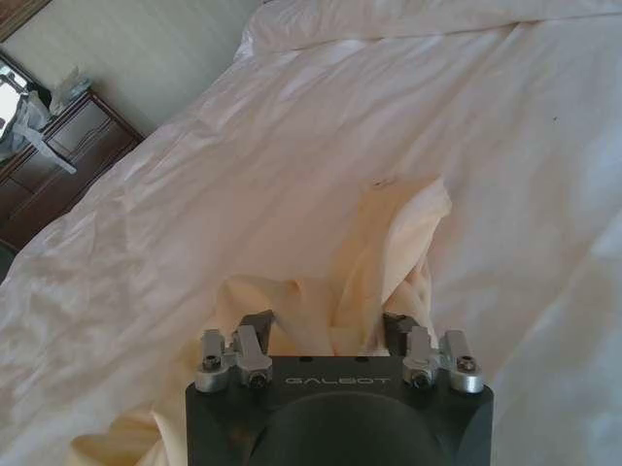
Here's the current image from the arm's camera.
Seen from the camera, point (45, 216) lies at a depth of 2573 mm.
In the comparison between point (106, 69) and point (557, 339), the closer to the camera is point (557, 339).
The distance from the camera to point (579, 271) comes out to 195 mm.
Between point (173, 196) and point (181, 255), the one that comes first in depth is point (181, 255).
